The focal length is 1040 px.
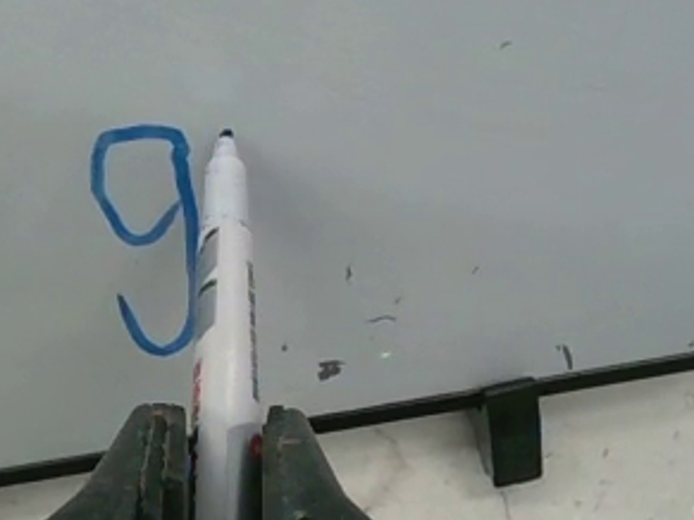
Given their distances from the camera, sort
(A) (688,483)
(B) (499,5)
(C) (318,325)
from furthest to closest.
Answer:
(A) (688,483) → (C) (318,325) → (B) (499,5)

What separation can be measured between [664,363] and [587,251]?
4.4cm

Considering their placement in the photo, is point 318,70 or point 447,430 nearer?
point 318,70

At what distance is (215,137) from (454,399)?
94 mm

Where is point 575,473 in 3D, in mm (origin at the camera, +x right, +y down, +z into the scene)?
(60, 57, 280)

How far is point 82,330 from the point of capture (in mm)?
230

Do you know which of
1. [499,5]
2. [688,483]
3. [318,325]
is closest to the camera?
[499,5]

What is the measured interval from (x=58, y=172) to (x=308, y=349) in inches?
2.83

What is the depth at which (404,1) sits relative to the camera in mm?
198

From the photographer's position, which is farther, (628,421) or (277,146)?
(628,421)

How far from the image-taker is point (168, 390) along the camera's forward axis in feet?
0.796

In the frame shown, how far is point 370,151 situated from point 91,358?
0.263 ft

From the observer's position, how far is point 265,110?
207 millimetres

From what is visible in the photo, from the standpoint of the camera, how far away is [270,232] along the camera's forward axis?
0.223 meters

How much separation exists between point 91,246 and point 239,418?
0.299ft

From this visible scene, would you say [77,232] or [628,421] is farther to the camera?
[628,421]

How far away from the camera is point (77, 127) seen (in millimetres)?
203

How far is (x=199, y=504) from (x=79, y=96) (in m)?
0.102

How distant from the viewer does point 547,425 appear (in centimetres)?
28.4

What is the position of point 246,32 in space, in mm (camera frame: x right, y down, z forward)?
(-20, -43, 198)

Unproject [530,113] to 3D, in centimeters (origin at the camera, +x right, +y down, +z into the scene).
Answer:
(3.7, -3.0, 21.6)

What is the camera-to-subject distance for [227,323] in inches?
6.17

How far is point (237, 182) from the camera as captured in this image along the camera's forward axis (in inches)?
7.43
